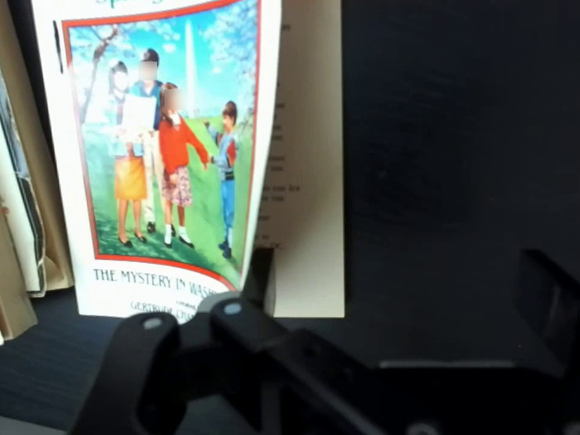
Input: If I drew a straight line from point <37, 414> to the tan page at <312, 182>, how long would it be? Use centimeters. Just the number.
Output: 20.2
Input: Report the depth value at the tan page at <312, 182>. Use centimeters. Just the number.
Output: 20.8
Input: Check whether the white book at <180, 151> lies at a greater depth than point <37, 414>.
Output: No
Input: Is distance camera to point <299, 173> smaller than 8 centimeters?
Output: No
